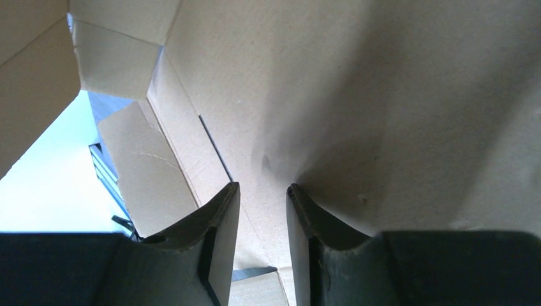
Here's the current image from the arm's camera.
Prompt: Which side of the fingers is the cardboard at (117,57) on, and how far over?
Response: left 0.108 meters

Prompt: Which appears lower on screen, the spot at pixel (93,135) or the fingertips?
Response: the fingertips

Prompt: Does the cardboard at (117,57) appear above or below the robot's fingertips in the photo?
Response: above

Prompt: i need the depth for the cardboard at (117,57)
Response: 0.204 meters

